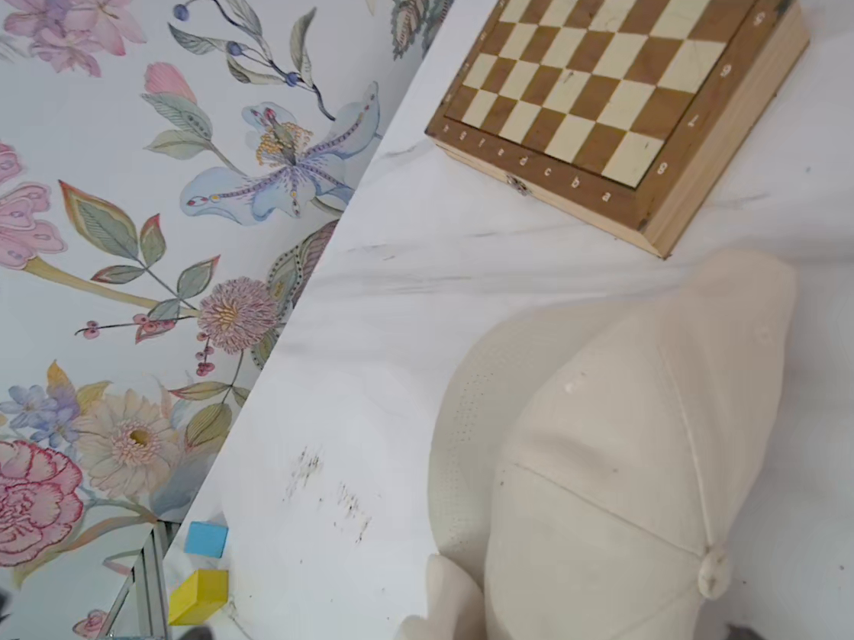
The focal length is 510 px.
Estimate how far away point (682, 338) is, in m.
0.174
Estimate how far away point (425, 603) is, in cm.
32.1
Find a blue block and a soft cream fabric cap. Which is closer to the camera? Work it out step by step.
Blue block: at (206, 535), depth ~ 52.7 cm
Soft cream fabric cap: at (639, 437), depth ~ 16.8 cm
Compare the depths: 16.8 < 52.7
Closer to the camera: soft cream fabric cap
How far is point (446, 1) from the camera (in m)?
0.569
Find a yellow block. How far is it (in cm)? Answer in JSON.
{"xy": [201, 596], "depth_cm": 47.8}
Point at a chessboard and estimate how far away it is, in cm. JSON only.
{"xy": [608, 97], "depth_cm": 28.8}
